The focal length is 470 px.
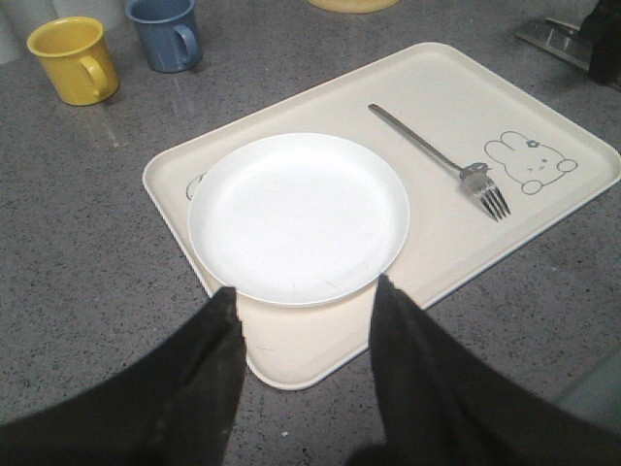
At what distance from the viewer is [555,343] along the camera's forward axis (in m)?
0.334

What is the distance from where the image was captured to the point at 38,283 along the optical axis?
38.3 centimetres

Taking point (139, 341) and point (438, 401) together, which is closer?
point (438, 401)

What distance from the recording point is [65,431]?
0.202ft

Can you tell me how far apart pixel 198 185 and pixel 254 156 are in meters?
0.063

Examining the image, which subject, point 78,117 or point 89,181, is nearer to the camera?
point 89,181

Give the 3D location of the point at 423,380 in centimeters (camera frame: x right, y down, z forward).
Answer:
(2.0, 3.0, 8.5)

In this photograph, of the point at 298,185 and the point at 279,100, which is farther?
the point at 279,100

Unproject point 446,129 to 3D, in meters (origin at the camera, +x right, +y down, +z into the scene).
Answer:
(0.136, -0.082, 0.479)

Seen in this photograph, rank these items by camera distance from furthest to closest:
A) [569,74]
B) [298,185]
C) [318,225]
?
[569,74] → [298,185] → [318,225]

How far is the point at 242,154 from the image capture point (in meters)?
0.443

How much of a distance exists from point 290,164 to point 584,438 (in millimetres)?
399

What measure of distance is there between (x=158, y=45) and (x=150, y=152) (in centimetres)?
13.9

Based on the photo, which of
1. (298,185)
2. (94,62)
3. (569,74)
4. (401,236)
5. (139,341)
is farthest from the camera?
(569,74)

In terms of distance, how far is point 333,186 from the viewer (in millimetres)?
431

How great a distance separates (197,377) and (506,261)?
344mm

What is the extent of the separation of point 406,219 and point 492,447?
1.078ft

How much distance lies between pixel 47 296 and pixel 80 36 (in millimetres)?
302

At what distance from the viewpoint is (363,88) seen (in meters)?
0.529

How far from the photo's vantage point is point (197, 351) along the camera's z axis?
0.277 ft

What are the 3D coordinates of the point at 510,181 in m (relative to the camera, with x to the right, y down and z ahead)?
(0.179, -0.027, 0.430)

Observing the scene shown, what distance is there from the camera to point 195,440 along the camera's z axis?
0.261 ft

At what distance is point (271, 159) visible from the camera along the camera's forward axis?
45.1 cm
